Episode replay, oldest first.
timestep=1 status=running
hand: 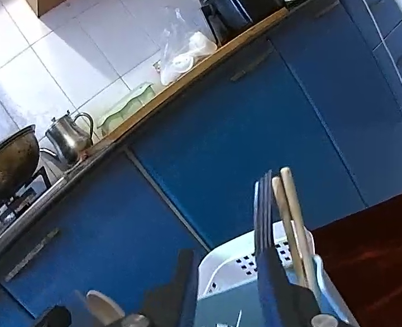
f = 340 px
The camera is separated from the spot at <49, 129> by 99.9 cm.
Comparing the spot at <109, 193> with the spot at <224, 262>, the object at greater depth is the spot at <109, 193>.
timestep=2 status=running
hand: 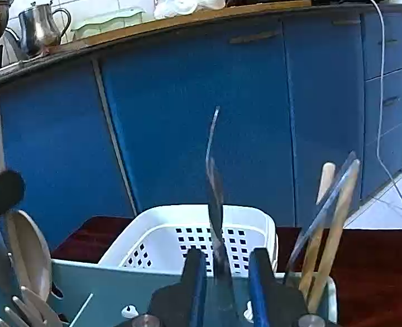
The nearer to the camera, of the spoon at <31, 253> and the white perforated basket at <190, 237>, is the spoon.
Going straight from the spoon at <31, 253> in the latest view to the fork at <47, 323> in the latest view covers 4.2 cm.
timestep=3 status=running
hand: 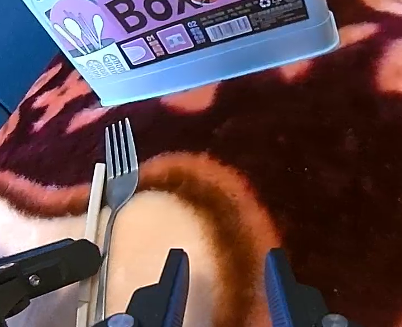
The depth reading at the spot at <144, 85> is 23.9 cm.
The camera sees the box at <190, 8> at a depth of 18.4 cm.
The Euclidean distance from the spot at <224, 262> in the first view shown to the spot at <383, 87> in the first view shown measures 100.3 cm.
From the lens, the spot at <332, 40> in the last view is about 19.4 cm away.
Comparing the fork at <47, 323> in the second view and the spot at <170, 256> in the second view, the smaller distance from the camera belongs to the fork at <47, 323> in the second view.
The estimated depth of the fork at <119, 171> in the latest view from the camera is 19.7 cm.
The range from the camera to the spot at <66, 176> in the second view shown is 60.8 cm.
